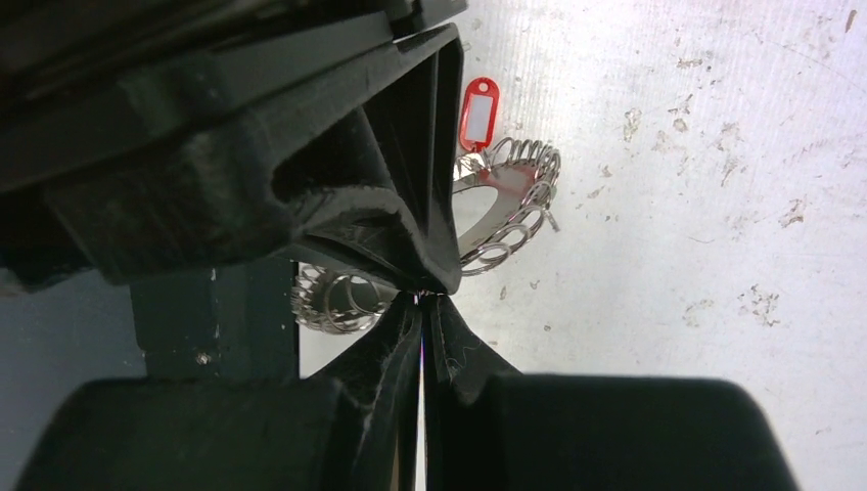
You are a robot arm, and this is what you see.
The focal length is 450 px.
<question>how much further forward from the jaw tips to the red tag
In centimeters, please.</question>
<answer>18.6 cm.</answer>
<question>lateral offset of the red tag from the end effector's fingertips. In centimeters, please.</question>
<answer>Right 3.9 cm.</answer>
